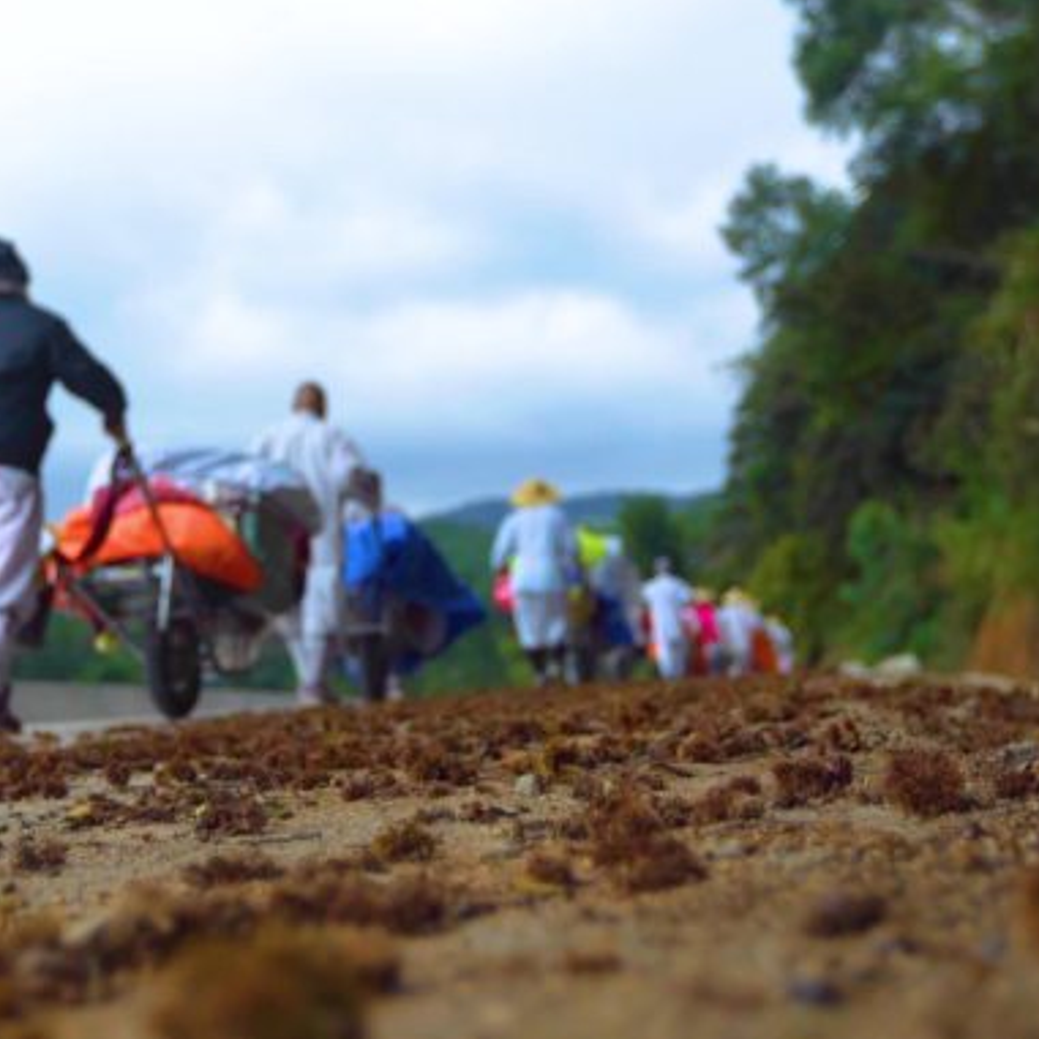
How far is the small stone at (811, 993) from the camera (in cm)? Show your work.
Edges: (786, 991), (842, 991)
Actual span ~ 4.8 cm
Apparent span = 842 - 786 = 56 px
Focal length ~ 2080 px
Depth = focal length * actual span / apparent span = 2080 * 4.8 / 56 = 178.3 cm
